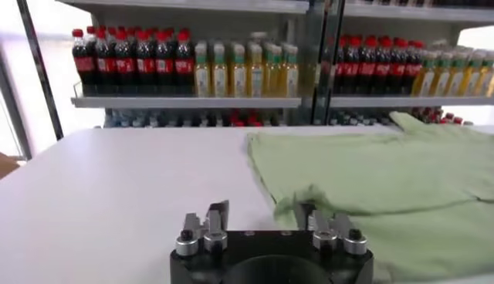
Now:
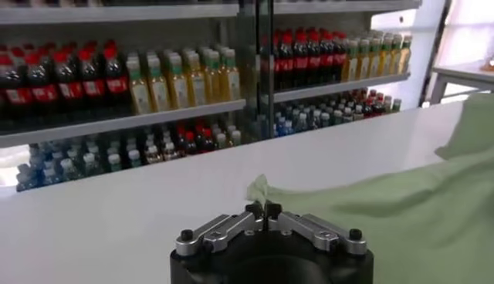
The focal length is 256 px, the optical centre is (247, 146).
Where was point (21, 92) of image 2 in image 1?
[107, 62]
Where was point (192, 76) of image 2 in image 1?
[252, 67]
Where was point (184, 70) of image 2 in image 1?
[245, 61]
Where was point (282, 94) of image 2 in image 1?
[340, 99]
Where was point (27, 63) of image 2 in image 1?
[116, 39]
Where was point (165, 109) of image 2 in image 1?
[222, 96]
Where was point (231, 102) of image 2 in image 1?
[286, 99]
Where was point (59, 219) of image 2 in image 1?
[108, 153]
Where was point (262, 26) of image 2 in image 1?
[329, 27]
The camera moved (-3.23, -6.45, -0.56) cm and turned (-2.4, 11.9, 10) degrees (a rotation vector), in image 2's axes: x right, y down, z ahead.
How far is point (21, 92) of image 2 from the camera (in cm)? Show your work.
In image 1: (107, 62)
Lens distortion: small
Corrected for the turn = (107, 62) rotated by (2.4, -11.9, -10) degrees = (8, 71)
Disparity in y = 71 - 92 = -21 px
Pixels from centre = 71 - 146 = -75 px
Depth = (focal length · move down - pixels from centre · move ahead) / disparity = (256 · (-6.45) - (-75) · (-0.56)) / (-21) = (-1651.2 - 42) / (-21) = -1693.2 / (-21) = 80.6 cm
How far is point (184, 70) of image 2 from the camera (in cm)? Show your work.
In image 1: (245, 61)
Lens distortion: small
Corrected for the turn = (245, 61) rotated by (2.4, -11.9, -10) degrees = (174, 53)
Disparity in y = 53 - 70 = -17 px
Pixels from centre = 53 - 146 = -93 px
Depth = (focal length · move down - pixels from centre · move ahead) / disparity = (256 · (-6.45) - (-93) · (-0.56)) / (-17) = (-1651.2 - 52.08) / (-17) = -1703.28 / (-17) = 100.2 cm
